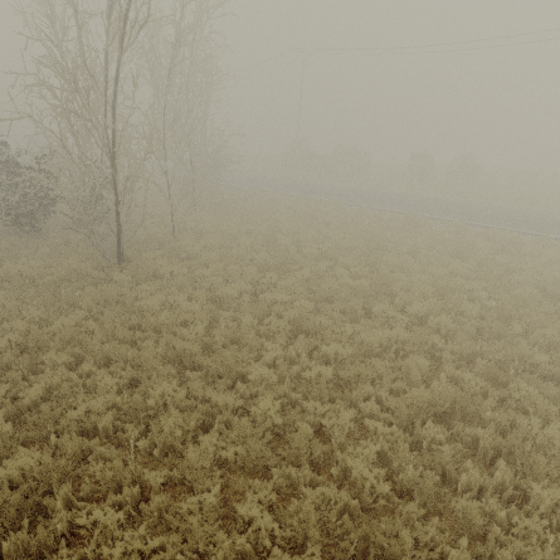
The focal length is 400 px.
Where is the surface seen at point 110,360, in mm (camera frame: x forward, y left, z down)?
(8366, 3711, 1771)

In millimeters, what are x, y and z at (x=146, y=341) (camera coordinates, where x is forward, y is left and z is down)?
(8857, 3053, 1428)

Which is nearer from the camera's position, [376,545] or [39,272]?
[376,545]

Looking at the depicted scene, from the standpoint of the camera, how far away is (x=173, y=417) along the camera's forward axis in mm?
6011

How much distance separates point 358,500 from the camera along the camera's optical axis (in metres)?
5.01

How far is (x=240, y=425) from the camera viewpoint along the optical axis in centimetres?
625

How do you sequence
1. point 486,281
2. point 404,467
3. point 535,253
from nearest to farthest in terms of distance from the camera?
1. point 404,467
2. point 486,281
3. point 535,253

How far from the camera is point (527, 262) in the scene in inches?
621

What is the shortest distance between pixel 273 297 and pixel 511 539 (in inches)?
306

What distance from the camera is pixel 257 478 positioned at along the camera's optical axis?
525 centimetres

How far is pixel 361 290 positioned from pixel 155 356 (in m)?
6.26

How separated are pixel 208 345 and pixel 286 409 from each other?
309 centimetres

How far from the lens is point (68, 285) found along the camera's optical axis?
12.1 meters

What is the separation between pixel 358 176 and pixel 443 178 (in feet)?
26.9

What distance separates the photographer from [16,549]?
413cm

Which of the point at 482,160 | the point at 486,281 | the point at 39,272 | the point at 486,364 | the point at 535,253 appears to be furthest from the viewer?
the point at 482,160

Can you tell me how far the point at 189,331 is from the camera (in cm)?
903

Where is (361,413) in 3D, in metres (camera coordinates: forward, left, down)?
(7.09, -1.44, 2.40)

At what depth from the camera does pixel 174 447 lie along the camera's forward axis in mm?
6095

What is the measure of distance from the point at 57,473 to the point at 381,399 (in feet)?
18.1

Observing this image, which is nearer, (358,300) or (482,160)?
(358,300)

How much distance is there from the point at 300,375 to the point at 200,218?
1590 cm

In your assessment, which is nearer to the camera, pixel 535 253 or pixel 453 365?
pixel 453 365
